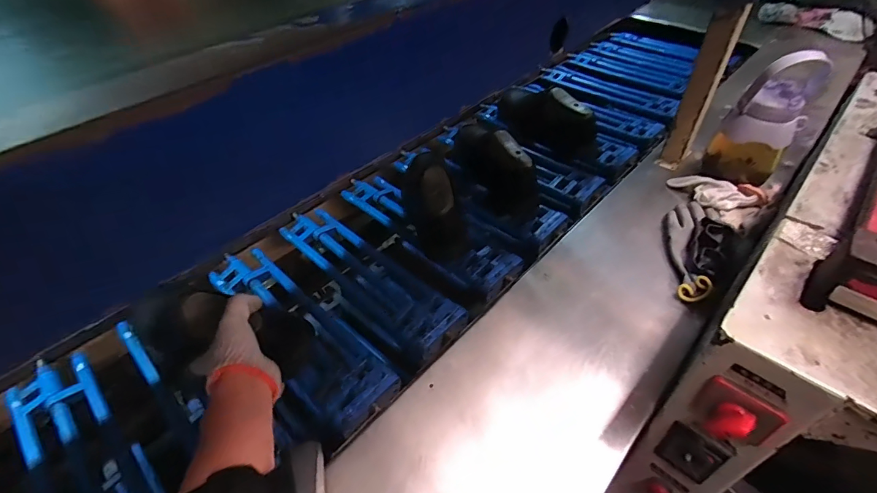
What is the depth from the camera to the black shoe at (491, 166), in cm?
84.2
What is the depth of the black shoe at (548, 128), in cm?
96.3
